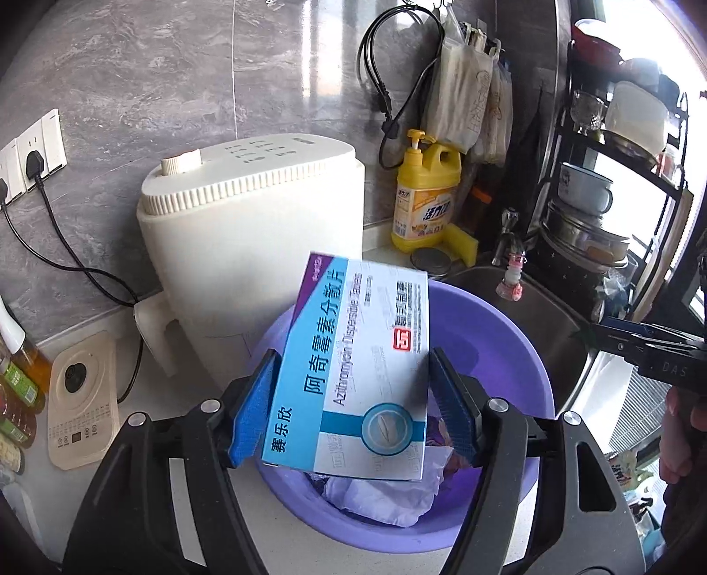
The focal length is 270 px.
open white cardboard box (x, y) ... not in view
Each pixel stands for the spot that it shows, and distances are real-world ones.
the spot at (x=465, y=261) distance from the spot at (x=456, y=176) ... 17cm
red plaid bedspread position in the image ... not found
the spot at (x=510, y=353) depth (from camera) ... 17cm
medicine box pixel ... (x=358, y=367)
